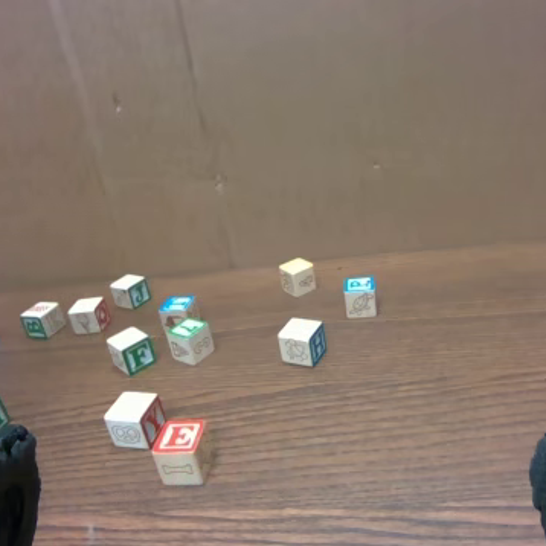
To end up at the pale wooden cube at [136, 414], should the top cube at [298, 282] be nudged left or right? Return JSON. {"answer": "left"}
Depth from the camera, the top cube at [298, 282] as reference: is the pale wooden cube at [136, 414] closer or farther? Return JSON. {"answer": "closer"}
right or left: where does the green-faced cube at [128, 343] have to go to get to the top cube at [298, 282]? Return JSON. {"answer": "right"}
